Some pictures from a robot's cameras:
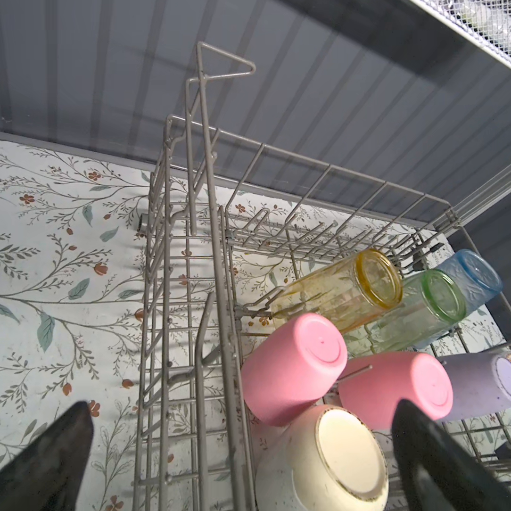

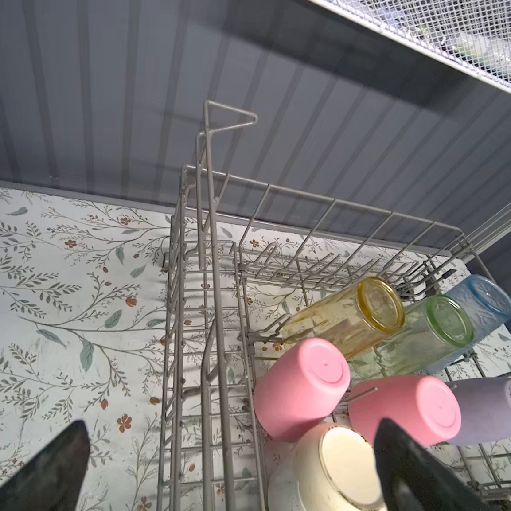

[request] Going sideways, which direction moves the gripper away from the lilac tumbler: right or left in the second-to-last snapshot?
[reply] Left.
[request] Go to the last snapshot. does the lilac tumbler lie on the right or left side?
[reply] Right.
